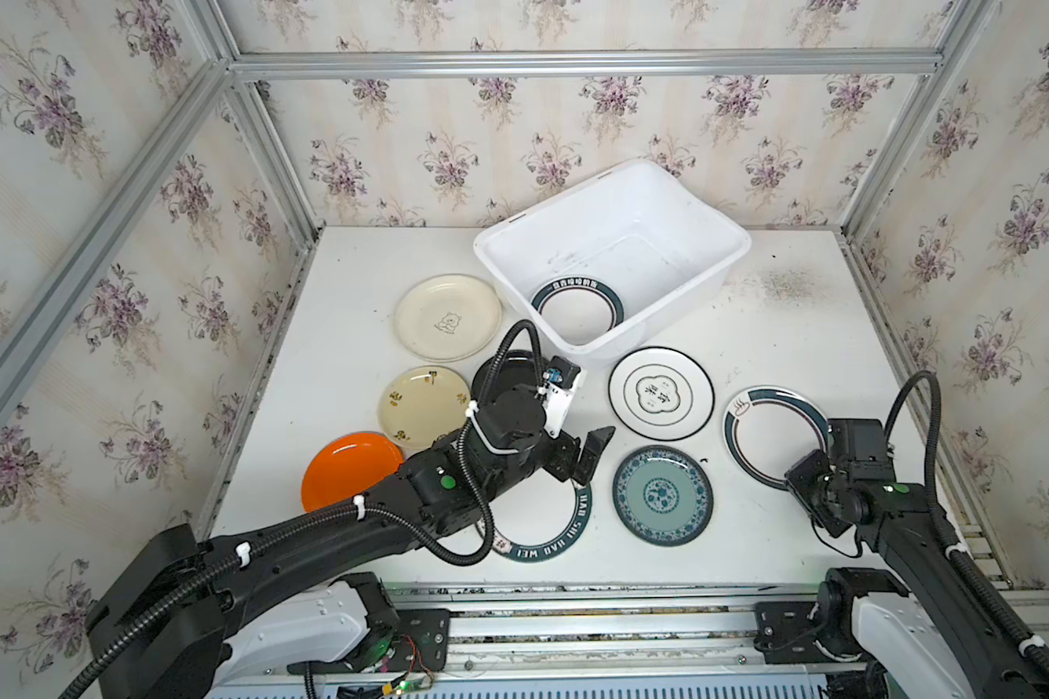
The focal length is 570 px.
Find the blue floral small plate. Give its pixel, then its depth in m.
(662, 496), 0.865 m
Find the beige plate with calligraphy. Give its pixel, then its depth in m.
(411, 400), 0.965 m
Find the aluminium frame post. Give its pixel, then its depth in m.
(312, 224), 1.240 m
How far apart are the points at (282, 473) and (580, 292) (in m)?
0.590
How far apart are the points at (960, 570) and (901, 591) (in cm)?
15.8
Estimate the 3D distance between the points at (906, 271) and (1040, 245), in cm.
29.6
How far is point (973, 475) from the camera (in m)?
0.944
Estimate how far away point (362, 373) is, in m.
1.002
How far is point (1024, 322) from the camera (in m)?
0.856
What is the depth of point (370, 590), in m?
0.664
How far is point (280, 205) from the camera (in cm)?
116.3
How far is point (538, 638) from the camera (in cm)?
75.5
